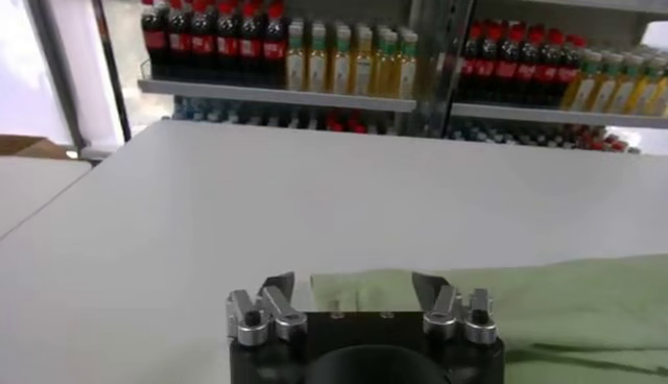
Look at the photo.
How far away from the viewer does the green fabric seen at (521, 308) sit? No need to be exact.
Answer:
303 millimetres
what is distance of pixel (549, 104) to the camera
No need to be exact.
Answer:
1197 millimetres
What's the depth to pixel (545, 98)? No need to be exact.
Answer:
1185 millimetres
